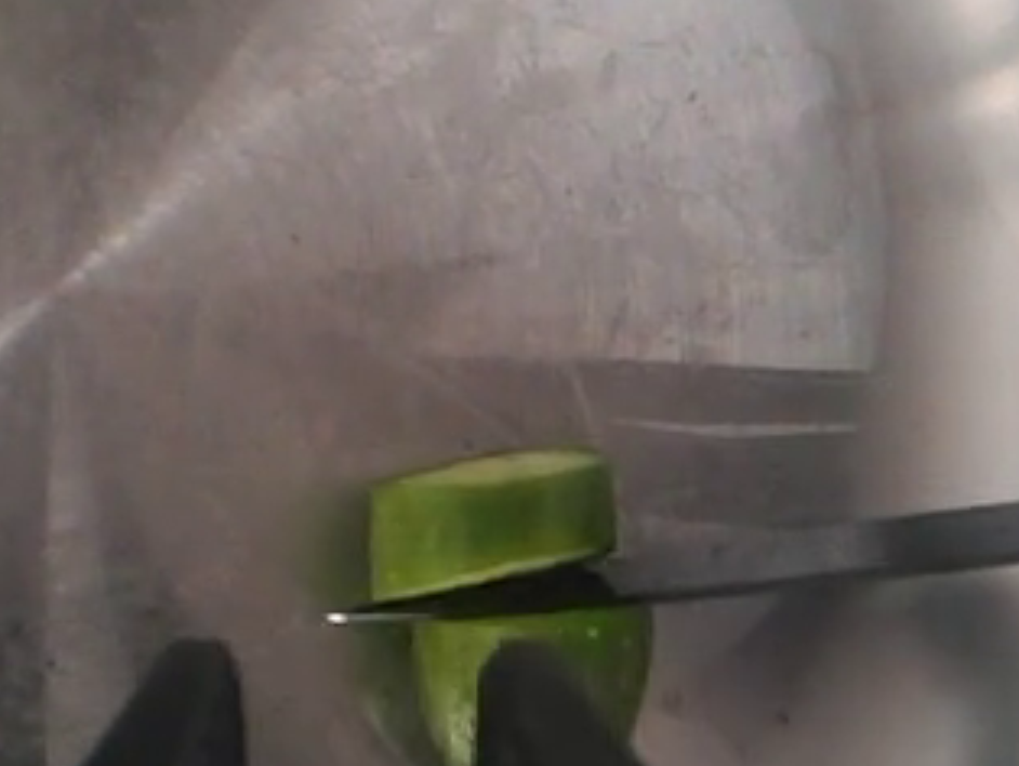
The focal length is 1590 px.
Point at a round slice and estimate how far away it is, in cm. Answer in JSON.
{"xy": [465, 520], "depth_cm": 15.7}
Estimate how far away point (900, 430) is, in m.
0.201
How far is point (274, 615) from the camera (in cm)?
17.2
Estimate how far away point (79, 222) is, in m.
0.173
